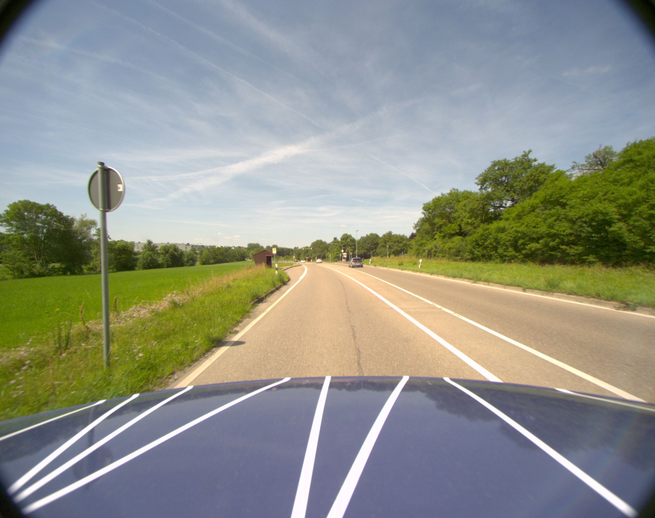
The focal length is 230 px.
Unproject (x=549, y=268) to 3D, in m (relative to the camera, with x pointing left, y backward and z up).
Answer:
(-12.00, -12.51, -0.37)

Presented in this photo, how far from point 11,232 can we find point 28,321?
89755 mm

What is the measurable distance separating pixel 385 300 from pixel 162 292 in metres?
16.3

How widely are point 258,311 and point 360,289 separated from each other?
5.79 m

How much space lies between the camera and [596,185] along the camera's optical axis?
13.3 meters

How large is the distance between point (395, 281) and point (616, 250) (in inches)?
420

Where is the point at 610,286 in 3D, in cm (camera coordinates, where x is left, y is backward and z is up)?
(-897, -734, -79)

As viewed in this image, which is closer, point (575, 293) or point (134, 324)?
point (134, 324)

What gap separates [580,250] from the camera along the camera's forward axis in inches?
492

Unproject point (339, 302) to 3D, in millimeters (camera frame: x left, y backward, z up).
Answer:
(-404, -8405, -1507)

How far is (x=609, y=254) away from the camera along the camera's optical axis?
11500mm

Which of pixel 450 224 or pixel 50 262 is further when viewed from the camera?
pixel 50 262

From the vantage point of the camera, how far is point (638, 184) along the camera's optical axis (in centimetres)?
1073

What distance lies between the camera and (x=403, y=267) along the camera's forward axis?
25193 millimetres

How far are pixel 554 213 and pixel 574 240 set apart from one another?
1931 millimetres

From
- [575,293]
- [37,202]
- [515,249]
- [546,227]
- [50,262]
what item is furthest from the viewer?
[50,262]

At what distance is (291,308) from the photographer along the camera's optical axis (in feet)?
25.6

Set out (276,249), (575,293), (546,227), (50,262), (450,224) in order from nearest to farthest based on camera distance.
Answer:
1. (575,293)
2. (546,227)
3. (276,249)
4. (450,224)
5. (50,262)

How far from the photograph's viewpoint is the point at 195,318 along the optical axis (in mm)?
5921

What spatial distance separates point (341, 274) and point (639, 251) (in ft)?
58.2

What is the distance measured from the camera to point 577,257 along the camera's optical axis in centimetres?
1315

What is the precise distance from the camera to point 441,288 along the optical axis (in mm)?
10939

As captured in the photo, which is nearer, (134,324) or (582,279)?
(134,324)
